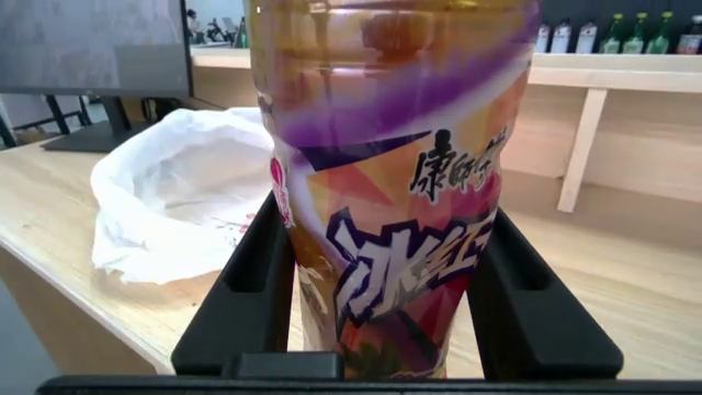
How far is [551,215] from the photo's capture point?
46.3 cm

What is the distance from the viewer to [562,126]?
0.52m

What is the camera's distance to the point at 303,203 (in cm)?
7.7

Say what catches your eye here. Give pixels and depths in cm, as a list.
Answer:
- bottle (395, 187): 6.8 cm

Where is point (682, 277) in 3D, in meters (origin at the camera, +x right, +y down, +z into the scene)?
(0.332, 0.078, 0.356)

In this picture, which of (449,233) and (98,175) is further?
(98,175)

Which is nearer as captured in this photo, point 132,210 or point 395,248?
point 395,248

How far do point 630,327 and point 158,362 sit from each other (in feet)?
1.33

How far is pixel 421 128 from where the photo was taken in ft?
0.21

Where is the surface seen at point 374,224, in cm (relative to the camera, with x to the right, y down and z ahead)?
(0.5, 0.5, 7.3)

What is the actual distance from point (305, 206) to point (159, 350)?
30.9cm

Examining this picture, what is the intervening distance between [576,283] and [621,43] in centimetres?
164.6

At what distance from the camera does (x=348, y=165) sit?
0.222ft

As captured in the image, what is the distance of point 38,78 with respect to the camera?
0.80 metres

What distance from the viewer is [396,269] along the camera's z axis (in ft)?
0.26

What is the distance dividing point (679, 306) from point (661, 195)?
0.728 ft

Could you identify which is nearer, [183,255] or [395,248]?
[395,248]

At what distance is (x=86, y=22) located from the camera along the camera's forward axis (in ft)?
2.45
